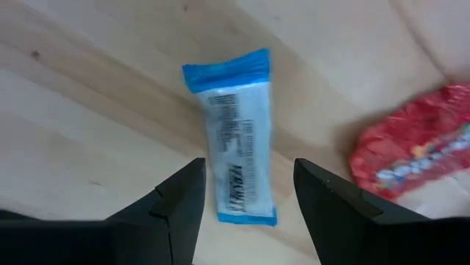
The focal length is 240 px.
(1) If this camera image were flipped horizontally twice, which side of the blue-and-white bar at (239, 136) would the red packet at (415, 154) be on: left or right?
Solution: right
(2) Claim one: the red packet at (415, 154) sits left of the blue-and-white bar at (239, 136). Claim two: the red packet at (415, 154) sits right of the blue-and-white bar at (239, 136). Which claim is true, the first claim or the second claim?
Solution: the second claim
